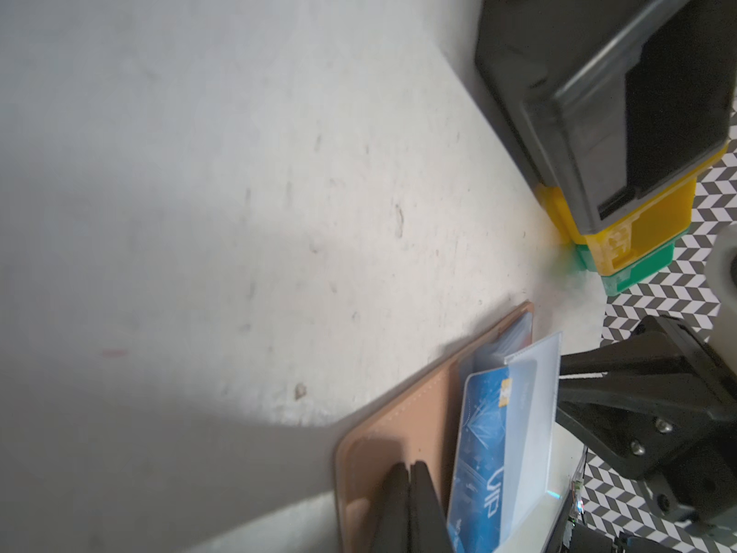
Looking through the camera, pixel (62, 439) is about 4.2 cm away.
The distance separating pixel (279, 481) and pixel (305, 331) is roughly 3.0 cm.
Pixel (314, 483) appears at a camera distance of 7.2 cm.
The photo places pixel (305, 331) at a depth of 6.7 cm.
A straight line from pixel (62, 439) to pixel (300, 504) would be 4.8 cm long.
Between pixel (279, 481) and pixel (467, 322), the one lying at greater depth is pixel (467, 322).
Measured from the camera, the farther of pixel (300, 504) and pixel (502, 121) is pixel (502, 121).
